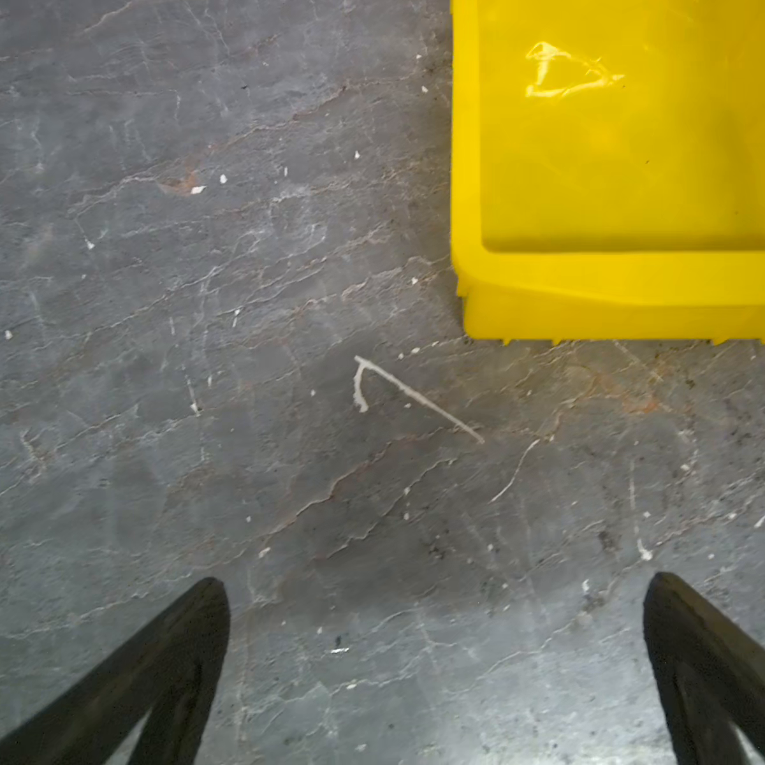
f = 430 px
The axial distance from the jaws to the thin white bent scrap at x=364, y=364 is 4.9 in.
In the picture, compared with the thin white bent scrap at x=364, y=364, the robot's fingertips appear lower.
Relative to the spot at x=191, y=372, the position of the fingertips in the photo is lower.
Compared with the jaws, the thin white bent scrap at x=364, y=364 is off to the left.
